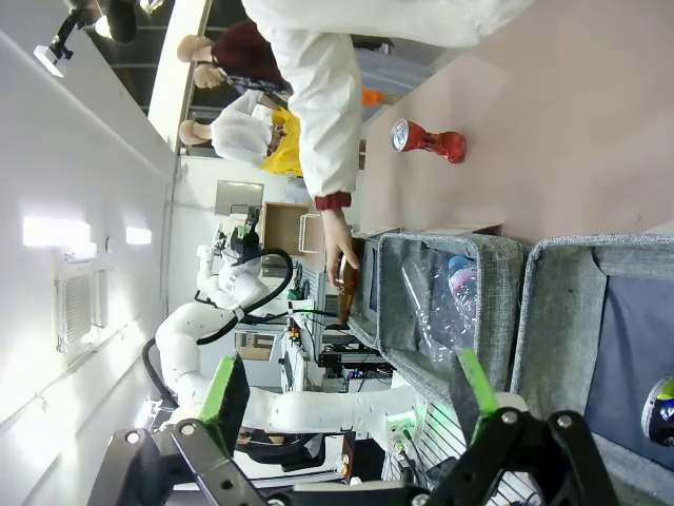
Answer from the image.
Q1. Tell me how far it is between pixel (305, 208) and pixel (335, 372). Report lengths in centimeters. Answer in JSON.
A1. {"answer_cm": 113.9}

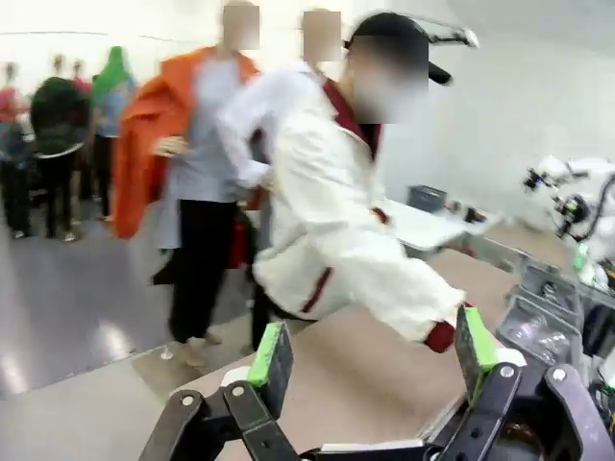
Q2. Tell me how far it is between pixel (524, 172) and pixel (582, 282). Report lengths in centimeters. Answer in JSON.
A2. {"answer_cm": 173.3}

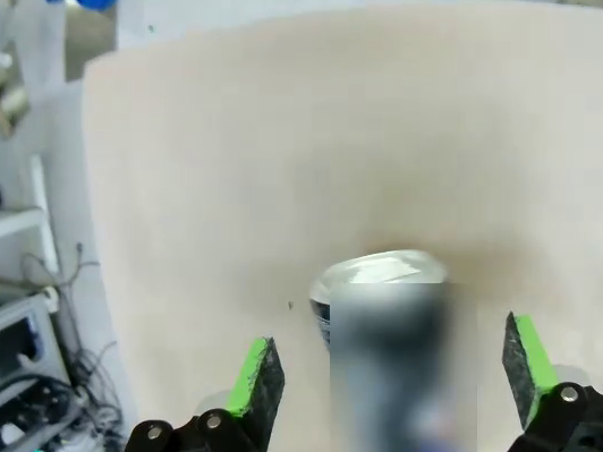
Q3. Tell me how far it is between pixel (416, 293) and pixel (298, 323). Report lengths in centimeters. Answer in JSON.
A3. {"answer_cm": 10.4}

